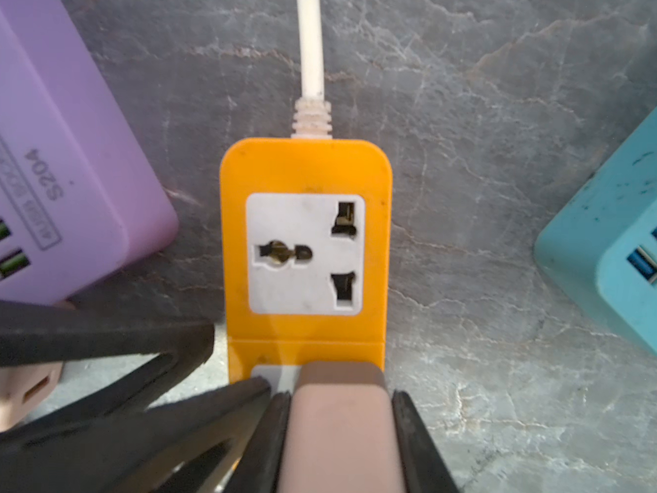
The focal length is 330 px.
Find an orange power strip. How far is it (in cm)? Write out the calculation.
Location: (304, 168)
Endpoints: (224, 260), (389, 255)
Span in pixels = sqrt((389 - 224)**2 + (260 - 255)**2) = 165 px
Actual span ~ 4.8 cm
Distance from the camera = focal length * actual span / span in pixels = 330 * 4.8 / 165 = 9.6 cm
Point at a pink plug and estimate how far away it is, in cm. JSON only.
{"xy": [341, 449], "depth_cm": 7.0}
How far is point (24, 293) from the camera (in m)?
0.099
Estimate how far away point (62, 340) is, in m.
0.084
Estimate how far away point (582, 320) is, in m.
0.134
